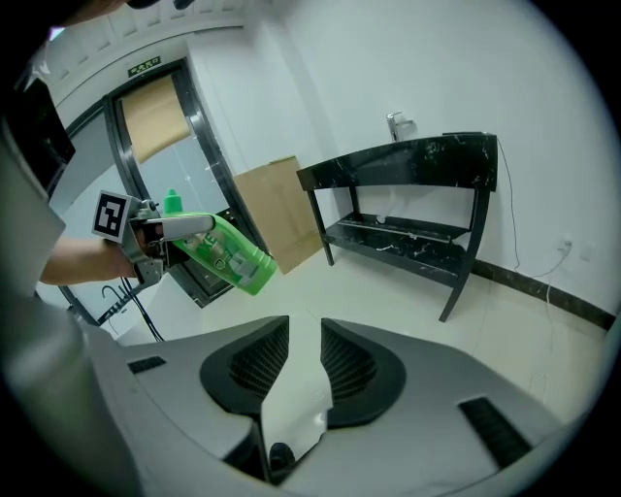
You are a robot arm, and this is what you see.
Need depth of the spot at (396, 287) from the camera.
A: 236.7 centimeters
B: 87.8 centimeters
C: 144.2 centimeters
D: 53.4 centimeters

B: 87.8 centimeters

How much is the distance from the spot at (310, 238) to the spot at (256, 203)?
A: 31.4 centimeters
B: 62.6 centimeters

B: 62.6 centimeters

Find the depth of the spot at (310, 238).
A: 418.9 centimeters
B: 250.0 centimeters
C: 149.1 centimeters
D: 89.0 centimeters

C: 149.1 centimeters

